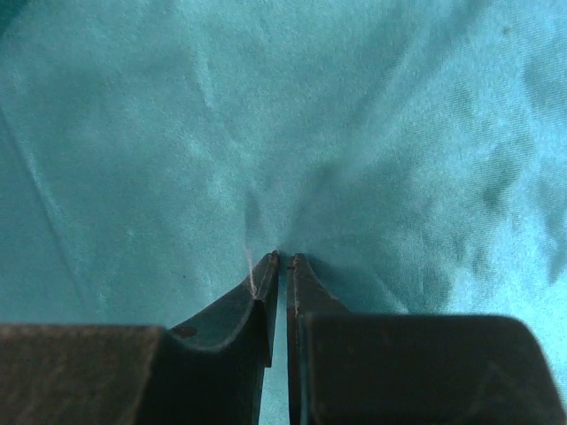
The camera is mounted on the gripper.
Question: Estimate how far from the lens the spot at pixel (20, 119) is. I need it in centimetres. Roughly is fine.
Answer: 17cm

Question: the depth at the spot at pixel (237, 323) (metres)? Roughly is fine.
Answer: 0.08m

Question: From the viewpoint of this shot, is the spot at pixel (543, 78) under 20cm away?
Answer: yes

